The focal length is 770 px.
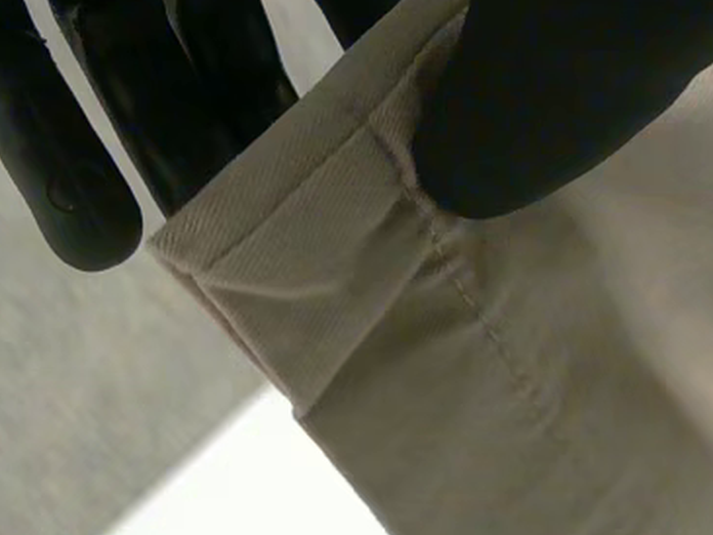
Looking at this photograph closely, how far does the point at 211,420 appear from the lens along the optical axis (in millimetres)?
749

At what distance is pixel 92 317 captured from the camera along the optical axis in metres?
0.69

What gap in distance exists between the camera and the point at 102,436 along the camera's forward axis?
70.5cm

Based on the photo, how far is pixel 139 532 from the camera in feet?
2.21

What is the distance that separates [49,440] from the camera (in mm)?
685

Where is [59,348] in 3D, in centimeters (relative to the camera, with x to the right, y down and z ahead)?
(-27.2, 7.4, 68.2)

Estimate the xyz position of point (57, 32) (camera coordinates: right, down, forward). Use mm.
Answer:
(-265, -209, 657)

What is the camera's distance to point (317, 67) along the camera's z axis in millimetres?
767

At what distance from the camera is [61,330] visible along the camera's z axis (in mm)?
682

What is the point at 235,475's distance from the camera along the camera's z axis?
649mm

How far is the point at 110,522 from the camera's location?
2.340ft
